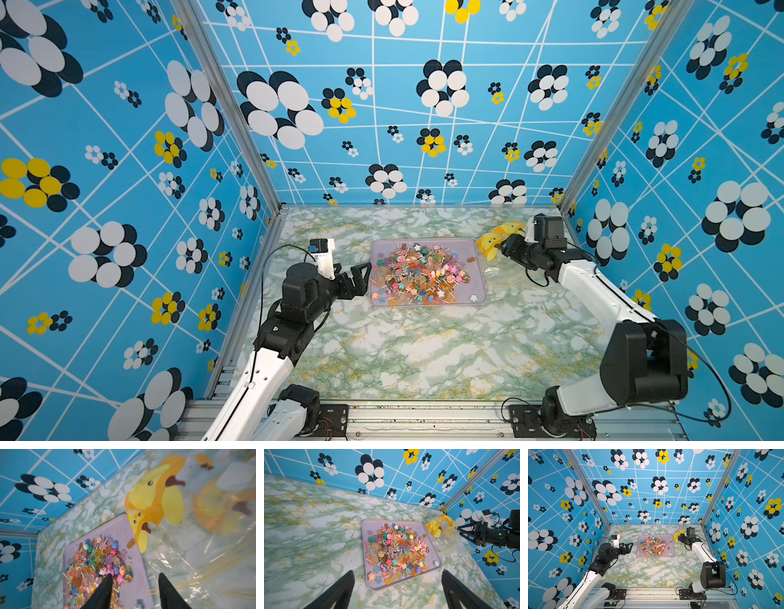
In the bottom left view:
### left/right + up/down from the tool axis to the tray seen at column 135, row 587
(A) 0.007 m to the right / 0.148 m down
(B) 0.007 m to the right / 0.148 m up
A

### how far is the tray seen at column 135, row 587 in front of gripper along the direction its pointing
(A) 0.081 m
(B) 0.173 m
A

